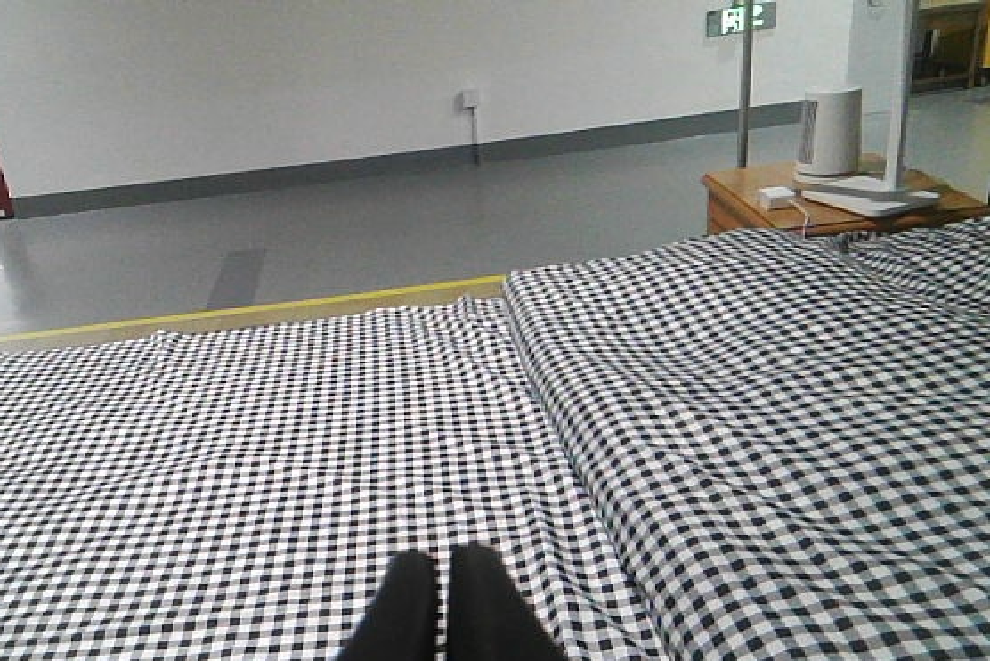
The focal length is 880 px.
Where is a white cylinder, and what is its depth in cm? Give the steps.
Pixel: (832, 111)
Endpoints: (828, 88), (828, 177)
Apparent size = 177 − 88 = 89 px
True size ≈ 17.9 cm
Distance = focal length × true size / apparent size = 880 × 17.9 / 89 = 177.0 cm
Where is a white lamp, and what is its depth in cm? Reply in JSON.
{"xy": [864, 195], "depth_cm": 173.2}
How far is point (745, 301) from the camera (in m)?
1.154
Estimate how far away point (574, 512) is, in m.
0.911
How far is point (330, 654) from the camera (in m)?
0.757
